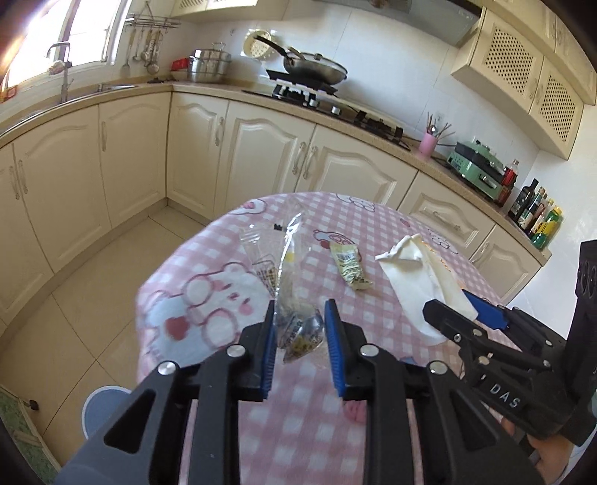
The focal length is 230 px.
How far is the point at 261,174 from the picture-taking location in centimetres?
95.2

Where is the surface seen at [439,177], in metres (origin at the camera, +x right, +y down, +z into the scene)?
(0.496, -0.258, 0.687)

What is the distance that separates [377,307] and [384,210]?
247 millimetres

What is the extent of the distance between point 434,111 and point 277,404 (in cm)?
142.8

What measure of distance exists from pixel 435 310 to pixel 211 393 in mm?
146

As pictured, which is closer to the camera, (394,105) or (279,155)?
(279,155)

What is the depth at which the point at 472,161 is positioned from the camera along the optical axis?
0.722 meters

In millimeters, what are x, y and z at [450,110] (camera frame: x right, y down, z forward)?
(844, -781, 909)

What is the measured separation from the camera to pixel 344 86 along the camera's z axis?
106.3 cm

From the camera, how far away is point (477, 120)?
866 mm

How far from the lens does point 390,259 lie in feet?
0.553

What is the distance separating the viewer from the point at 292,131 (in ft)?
2.622

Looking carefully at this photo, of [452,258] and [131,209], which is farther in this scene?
[131,209]

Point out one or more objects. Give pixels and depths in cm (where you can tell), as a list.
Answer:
- pink checked table (298, 418): 12.9 cm
- tiled floor (90, 298)
- yellow-green snack wrapper (349, 267): 26.2 cm
- green appliance (481, 168): 69.1 cm

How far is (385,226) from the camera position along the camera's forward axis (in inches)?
14.66

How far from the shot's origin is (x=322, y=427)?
0.415 feet

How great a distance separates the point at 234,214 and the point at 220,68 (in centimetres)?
141.2

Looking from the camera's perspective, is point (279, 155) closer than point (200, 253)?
No
